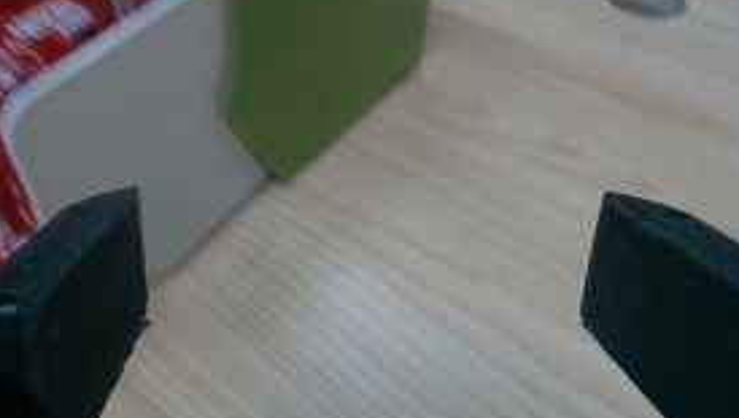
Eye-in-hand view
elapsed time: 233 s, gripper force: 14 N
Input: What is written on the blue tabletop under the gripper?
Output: The tabletop is pale wood, not blue
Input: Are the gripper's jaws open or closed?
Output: Open
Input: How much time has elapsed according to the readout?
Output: The elapsed time is 233 s.
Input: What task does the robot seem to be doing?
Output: Unclear; nothing is being held
Input: For this image, is the camera closer to the spot at x=330, y=9 or not, when compared with the spot at x=128, y=106? (Y/N)
Output: N
Input: Please tell me the depth of the spot at x=430, y=230 as seen from the camera.
Output: around 260 millimetres
